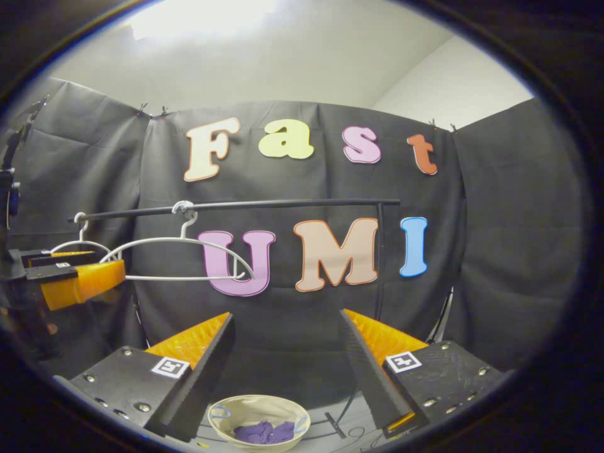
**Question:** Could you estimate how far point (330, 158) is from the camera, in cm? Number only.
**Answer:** 83.7

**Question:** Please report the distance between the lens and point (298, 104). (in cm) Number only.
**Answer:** 88.5

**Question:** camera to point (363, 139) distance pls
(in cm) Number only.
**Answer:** 87.2

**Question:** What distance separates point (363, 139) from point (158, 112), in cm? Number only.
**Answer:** 118.3

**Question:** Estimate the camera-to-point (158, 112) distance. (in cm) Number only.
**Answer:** 77.1

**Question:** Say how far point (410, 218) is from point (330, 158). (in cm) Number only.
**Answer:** 46.6

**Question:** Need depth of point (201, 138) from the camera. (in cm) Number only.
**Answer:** 79.4

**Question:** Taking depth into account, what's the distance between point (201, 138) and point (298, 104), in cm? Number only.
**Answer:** 54.2

